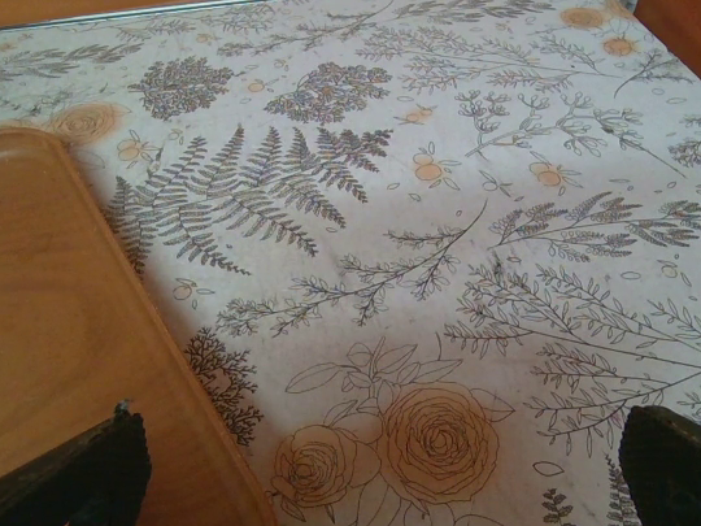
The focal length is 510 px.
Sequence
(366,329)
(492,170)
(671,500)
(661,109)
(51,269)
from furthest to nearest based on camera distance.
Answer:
1. (661,109)
2. (492,170)
3. (51,269)
4. (366,329)
5. (671,500)

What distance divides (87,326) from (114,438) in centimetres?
12.6

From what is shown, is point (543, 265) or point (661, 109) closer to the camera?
point (543, 265)

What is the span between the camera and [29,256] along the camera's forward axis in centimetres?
22.0

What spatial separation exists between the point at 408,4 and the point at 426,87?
10.1 centimetres

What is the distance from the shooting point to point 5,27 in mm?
365

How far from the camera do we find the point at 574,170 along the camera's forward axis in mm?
239

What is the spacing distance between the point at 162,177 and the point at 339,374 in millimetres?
139

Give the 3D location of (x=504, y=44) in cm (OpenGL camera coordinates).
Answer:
(9.6, 13.6, -31.1)

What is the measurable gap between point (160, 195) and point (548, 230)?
180 mm

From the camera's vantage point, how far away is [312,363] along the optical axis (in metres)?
0.18

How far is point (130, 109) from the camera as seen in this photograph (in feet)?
0.95

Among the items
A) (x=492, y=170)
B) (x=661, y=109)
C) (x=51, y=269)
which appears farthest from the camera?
(x=661, y=109)

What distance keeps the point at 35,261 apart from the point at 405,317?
15.7cm

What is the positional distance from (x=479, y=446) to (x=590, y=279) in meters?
0.09

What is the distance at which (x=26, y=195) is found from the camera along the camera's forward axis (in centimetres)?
24.4

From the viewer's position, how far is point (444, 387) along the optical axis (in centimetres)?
17.6

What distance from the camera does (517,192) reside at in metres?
0.23

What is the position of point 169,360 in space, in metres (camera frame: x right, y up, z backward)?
(-0.065, -0.035, -0.185)

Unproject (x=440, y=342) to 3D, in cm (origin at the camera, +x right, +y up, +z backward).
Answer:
(3.4, -2.9, -18.7)

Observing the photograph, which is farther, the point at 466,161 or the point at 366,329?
the point at 466,161

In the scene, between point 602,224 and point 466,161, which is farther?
point 466,161

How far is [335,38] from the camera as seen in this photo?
0.33m
